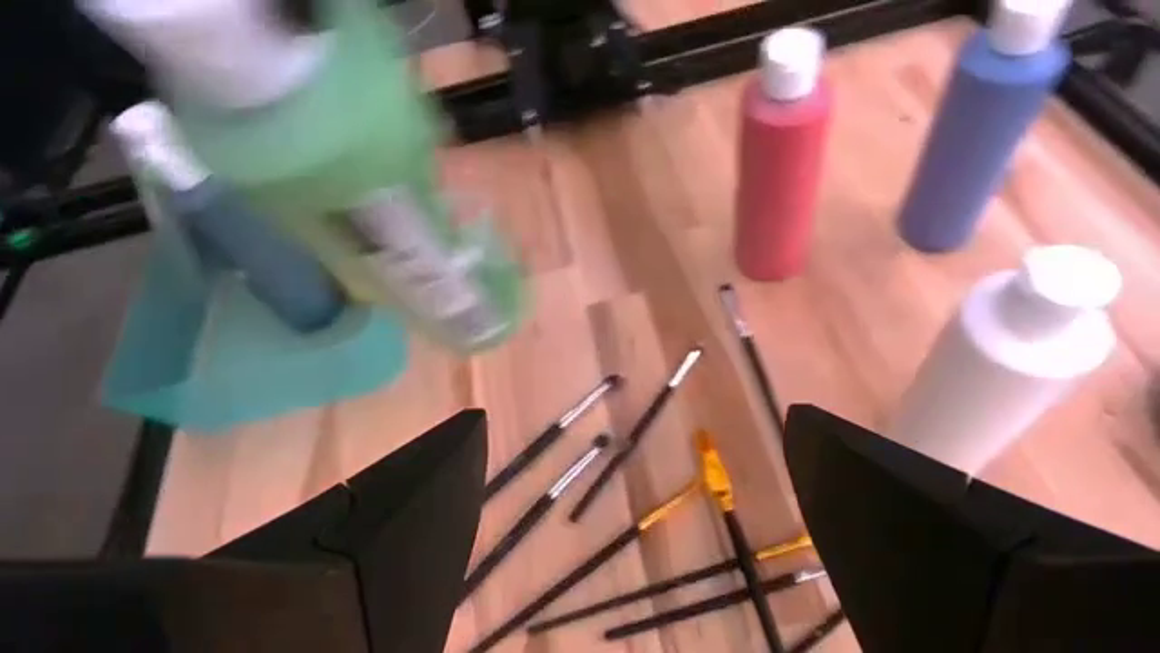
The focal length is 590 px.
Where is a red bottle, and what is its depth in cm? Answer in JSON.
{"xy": [783, 173], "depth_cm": 33.3}
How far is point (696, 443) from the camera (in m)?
0.356
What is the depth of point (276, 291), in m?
0.416
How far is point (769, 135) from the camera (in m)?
0.315
